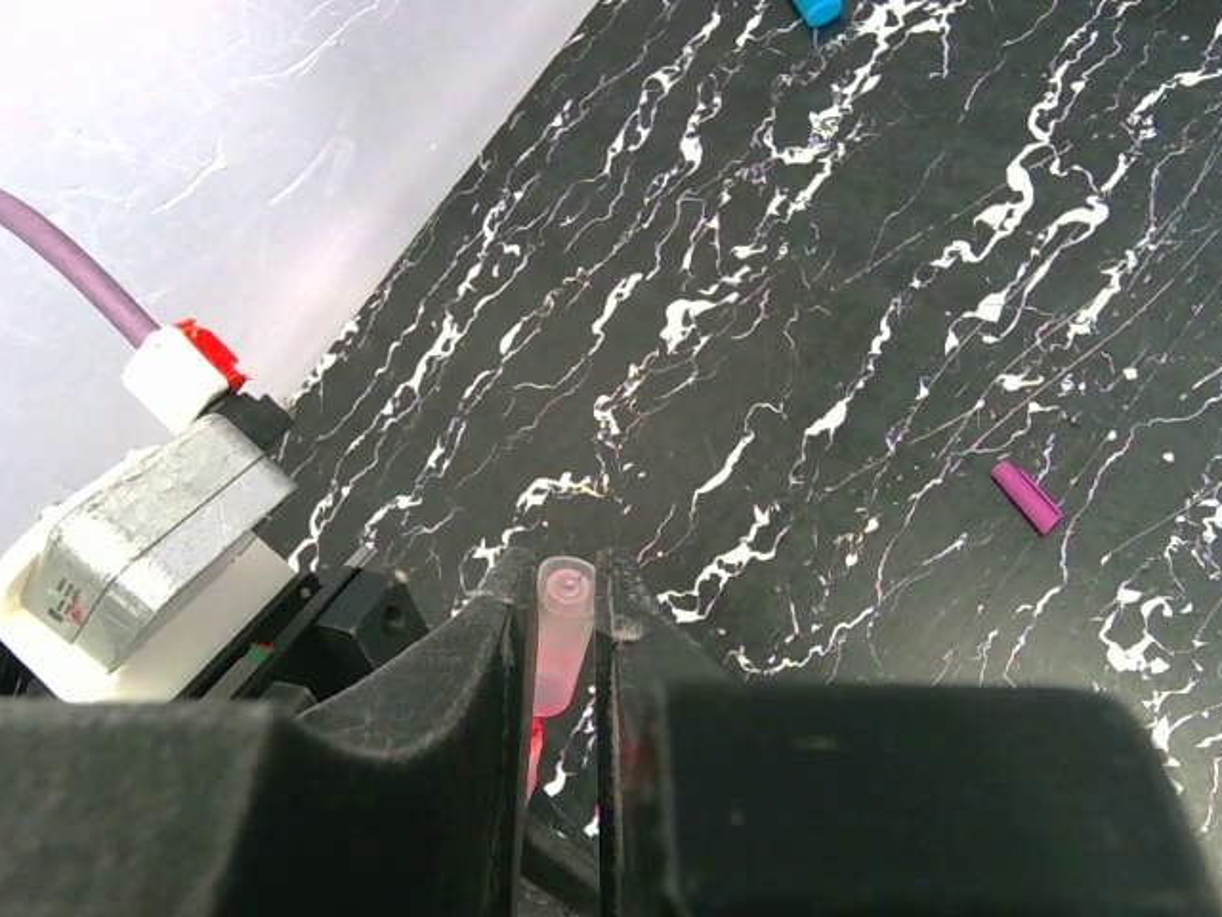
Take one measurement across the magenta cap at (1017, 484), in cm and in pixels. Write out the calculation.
Real size: about 4.1 cm
Opposite edges: (998, 462), (1053, 525)
Apparent size = sqrt((1053 - 998)^2 + (525 - 462)^2) = 84 px
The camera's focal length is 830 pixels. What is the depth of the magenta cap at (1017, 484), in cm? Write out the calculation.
Depth = focal length * real size / apparent size = 830 * 4.1 / 84 = 40.5 cm
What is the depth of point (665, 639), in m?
0.099
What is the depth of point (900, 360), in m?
0.481
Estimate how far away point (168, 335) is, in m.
0.180
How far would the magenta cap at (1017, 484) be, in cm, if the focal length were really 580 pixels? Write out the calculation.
Depth = focal length * real size / apparent size = 580 * 4.1 / 84 = 28.3 cm
